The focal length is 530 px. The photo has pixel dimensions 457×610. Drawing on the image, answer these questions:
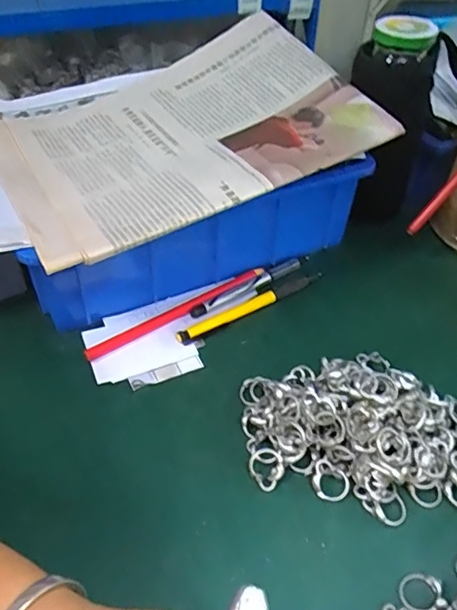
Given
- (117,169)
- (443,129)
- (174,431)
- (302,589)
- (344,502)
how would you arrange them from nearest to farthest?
(302,589), (344,502), (174,431), (117,169), (443,129)

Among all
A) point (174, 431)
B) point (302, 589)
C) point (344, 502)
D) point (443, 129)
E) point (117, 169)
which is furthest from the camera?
point (443, 129)

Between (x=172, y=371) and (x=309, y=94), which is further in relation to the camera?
(x=309, y=94)

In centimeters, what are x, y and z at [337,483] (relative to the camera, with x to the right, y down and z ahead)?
(6.5, 10.7, 31.6)

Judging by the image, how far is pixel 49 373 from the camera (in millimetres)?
378

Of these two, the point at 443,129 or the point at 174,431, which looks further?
the point at 443,129

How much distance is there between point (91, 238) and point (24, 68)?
2.128m

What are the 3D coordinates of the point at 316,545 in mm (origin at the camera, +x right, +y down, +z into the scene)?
(49, 135, 295)

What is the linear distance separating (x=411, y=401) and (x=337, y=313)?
0.109 m

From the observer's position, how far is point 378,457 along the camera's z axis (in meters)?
0.305

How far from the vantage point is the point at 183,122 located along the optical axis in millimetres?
420

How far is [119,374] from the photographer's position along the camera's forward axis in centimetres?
37.4

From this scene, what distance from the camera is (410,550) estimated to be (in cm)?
29.4

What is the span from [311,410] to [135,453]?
0.116 m

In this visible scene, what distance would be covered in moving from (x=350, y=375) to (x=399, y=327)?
0.100 metres

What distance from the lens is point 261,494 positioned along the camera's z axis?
0.315 m

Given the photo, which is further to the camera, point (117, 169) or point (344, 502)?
point (117, 169)

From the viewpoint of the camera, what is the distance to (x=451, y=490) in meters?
0.315

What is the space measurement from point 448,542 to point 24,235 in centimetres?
32.1

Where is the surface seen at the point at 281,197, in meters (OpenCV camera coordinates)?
(0.041, -0.083, 0.409)

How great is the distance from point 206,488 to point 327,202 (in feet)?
0.816

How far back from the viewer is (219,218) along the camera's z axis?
16.07 inches

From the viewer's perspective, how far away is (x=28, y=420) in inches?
13.98
